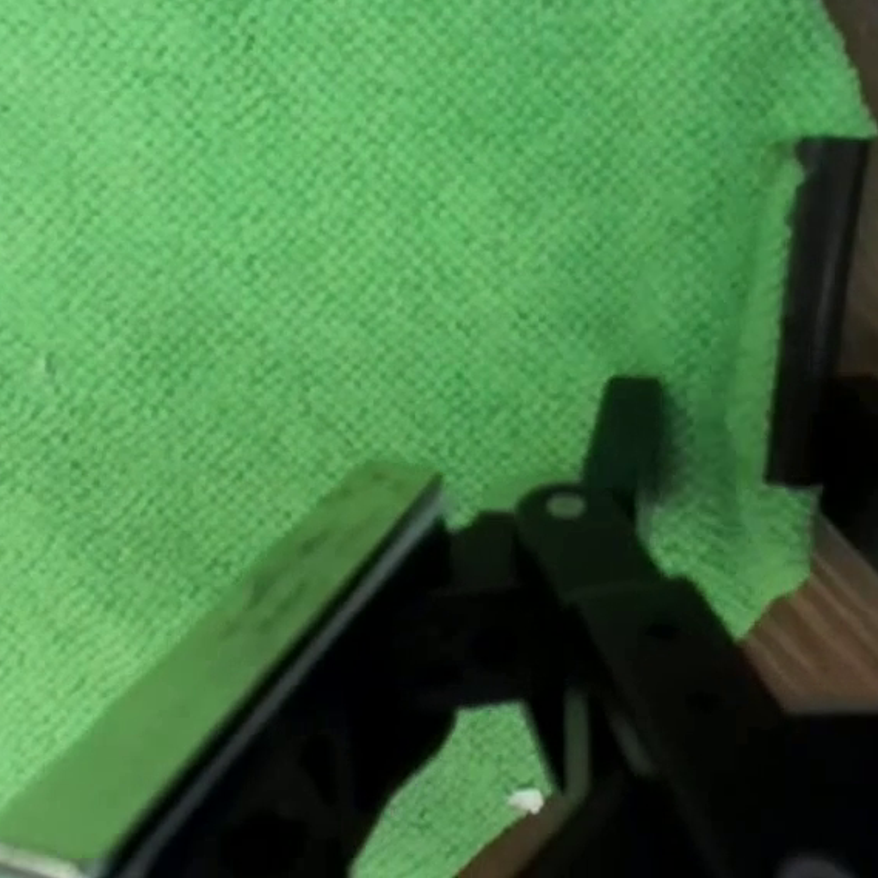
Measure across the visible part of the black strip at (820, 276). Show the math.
True size ≈ 4.8 cm
Opposite edges: (800, 487), (834, 138)
Apparent size = sqrt((834 - 800)^2 + (487 - 138)^2) = 351 px
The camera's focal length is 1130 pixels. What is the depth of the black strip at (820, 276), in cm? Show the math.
Depth = focal length * true size / apparent size = 1130 * 4.8 / 351 = 15.5 cm
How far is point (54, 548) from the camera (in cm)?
16.8
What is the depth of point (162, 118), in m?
0.154
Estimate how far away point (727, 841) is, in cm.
7.2
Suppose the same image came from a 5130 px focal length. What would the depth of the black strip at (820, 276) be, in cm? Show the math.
Depth = focal length * true size / apparent size = 5130 * 4.8 / 351 = 70.2 cm
